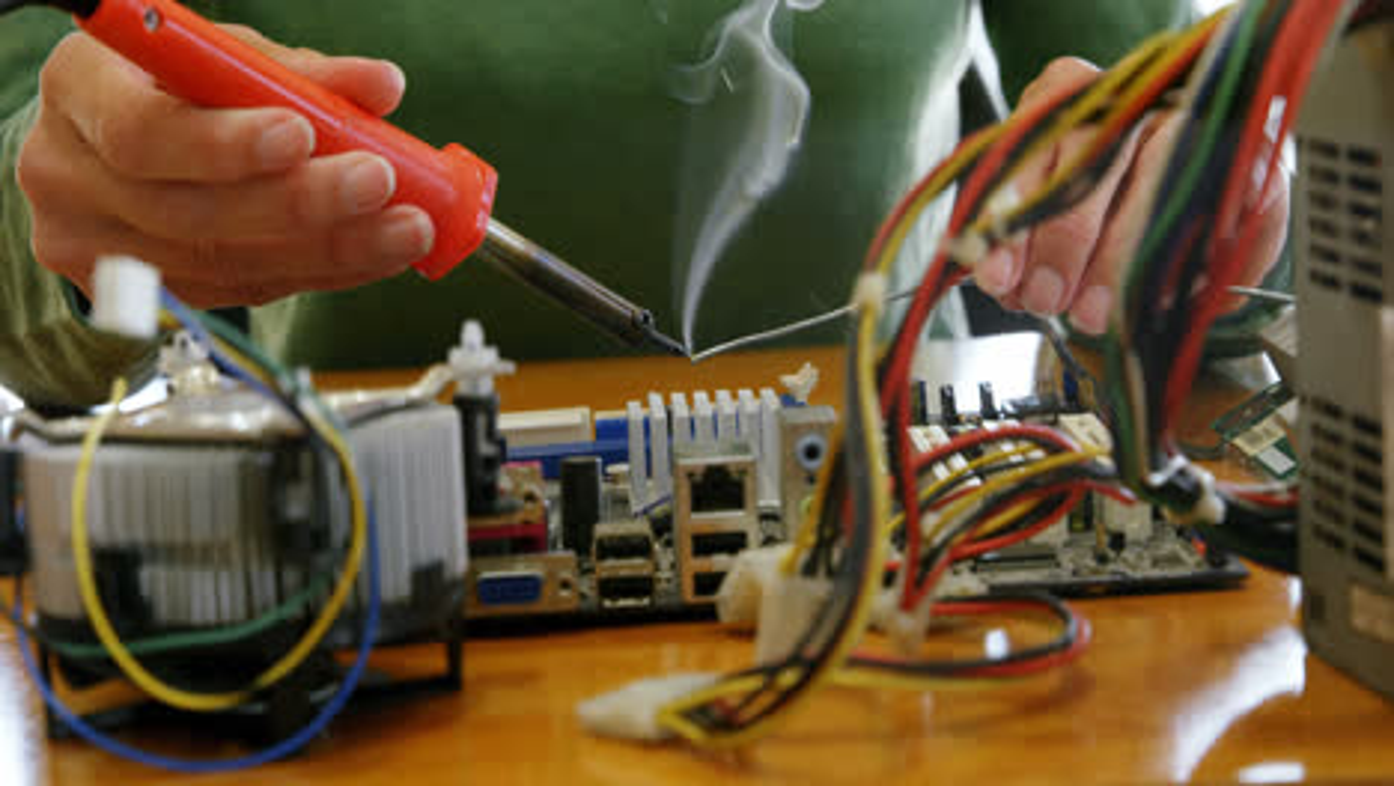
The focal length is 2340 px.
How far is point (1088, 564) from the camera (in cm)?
52.7
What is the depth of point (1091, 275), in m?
0.674
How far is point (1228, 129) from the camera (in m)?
0.429
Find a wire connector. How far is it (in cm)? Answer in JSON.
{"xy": [638, 707], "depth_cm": 45.2}
